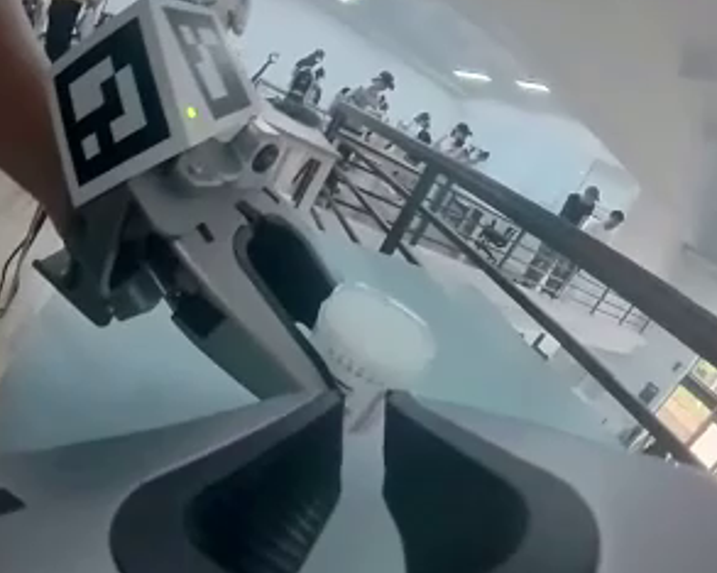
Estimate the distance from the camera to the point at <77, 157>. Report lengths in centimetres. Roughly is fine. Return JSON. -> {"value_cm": 12}
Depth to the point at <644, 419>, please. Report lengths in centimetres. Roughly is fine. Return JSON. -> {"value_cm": 65}
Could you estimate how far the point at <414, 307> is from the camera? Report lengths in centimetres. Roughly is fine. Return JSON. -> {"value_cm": 68}
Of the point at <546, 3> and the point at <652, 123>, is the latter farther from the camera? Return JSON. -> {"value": true}
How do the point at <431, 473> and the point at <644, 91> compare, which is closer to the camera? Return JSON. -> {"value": "point at <431, 473>"}
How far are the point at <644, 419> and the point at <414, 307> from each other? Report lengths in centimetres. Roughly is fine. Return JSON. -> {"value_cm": 55}
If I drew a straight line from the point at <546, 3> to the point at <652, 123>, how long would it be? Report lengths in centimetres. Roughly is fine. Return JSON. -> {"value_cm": 252}
